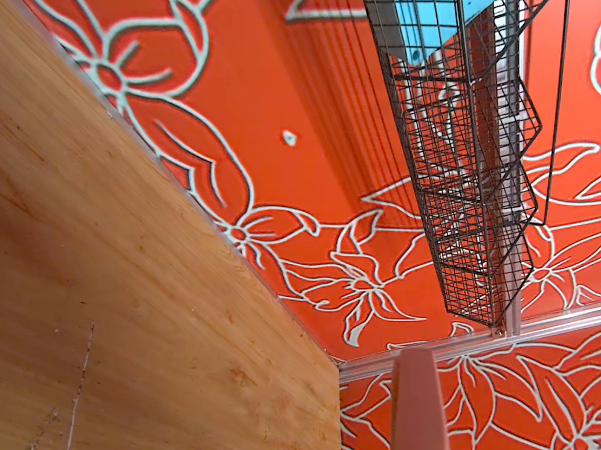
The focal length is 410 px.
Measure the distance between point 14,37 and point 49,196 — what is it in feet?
0.374

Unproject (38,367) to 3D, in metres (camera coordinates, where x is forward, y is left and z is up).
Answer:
(0.317, 0.166, -0.091)

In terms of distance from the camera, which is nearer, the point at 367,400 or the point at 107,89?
the point at 107,89

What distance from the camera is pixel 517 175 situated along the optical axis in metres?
0.469

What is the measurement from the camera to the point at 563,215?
1.829 ft

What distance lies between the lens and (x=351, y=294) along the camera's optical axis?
0.725m

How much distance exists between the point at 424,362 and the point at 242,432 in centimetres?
47.1

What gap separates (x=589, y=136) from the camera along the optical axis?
0.457 meters

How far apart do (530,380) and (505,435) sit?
0.393ft

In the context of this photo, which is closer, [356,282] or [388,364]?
[356,282]

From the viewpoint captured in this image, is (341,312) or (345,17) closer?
(345,17)

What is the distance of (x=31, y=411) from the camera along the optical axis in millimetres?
304

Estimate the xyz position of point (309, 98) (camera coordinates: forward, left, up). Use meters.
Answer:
(0.469, -0.016, 0.128)

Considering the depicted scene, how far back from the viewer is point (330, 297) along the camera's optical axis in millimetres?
732

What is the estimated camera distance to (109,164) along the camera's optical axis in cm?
43.1

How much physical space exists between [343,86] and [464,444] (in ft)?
2.207

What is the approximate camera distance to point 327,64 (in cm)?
44.1

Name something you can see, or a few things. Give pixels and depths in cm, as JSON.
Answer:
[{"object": "case", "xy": [417, 444], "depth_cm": 7.0}]
